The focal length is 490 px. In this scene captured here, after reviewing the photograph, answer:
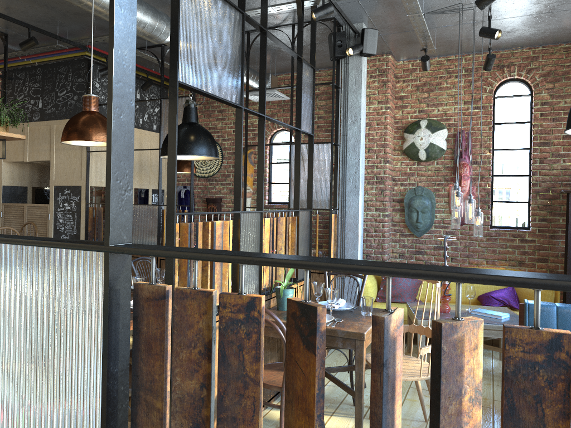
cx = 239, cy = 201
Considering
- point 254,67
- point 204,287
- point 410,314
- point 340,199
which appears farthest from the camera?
point 254,67

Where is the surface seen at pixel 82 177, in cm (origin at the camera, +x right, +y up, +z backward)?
(-203, 31, -635)

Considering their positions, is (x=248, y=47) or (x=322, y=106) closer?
(x=248, y=47)

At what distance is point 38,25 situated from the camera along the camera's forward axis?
206 inches

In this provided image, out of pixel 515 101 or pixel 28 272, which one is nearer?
pixel 28 272

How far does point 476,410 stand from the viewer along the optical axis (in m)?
0.53

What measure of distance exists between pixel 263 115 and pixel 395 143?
3440 mm

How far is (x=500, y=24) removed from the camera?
4.95 meters

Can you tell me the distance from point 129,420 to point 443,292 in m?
2.93

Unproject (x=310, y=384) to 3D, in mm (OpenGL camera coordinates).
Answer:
(86, -218, -585)

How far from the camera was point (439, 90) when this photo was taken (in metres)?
6.05

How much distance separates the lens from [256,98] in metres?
6.64

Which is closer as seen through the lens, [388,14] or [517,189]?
[388,14]

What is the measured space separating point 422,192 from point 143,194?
3.94 metres

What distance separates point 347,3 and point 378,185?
2.36 m

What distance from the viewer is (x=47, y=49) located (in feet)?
18.7

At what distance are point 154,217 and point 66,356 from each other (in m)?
5.14

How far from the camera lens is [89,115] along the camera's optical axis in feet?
10.3

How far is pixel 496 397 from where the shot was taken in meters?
3.83

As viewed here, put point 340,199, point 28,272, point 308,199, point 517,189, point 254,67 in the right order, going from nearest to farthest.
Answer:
point 28,272, point 308,199, point 340,199, point 517,189, point 254,67

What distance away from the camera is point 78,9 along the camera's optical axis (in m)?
4.78

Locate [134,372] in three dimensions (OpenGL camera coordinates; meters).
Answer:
(-0.15, -0.25, -0.72)

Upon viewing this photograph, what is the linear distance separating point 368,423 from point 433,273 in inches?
127
